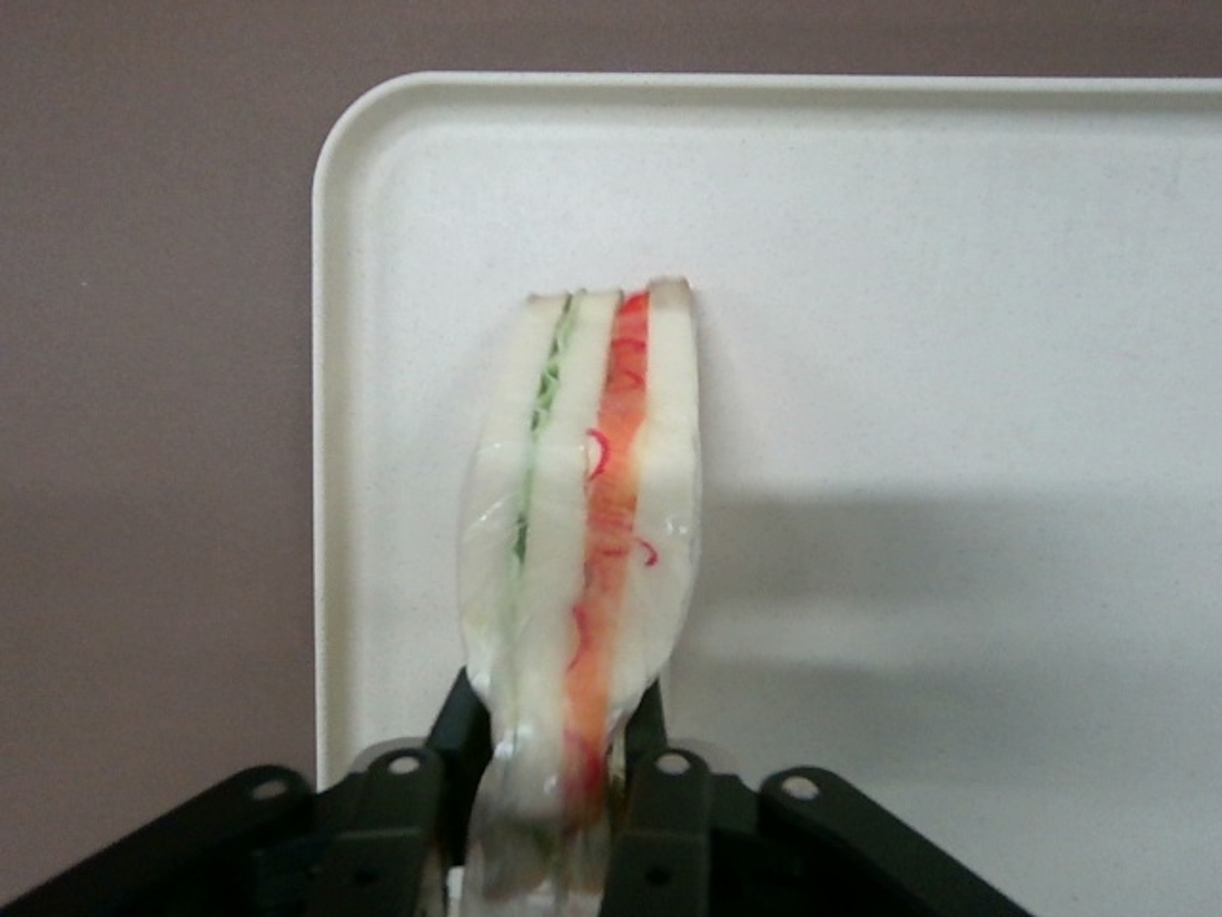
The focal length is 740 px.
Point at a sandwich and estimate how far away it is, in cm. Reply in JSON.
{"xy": [583, 533], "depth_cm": 15.3}
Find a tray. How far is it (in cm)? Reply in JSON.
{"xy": [915, 285], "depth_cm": 20.4}
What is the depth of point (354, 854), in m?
0.09
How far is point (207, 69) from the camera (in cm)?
21.7
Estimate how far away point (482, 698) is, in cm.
13.9
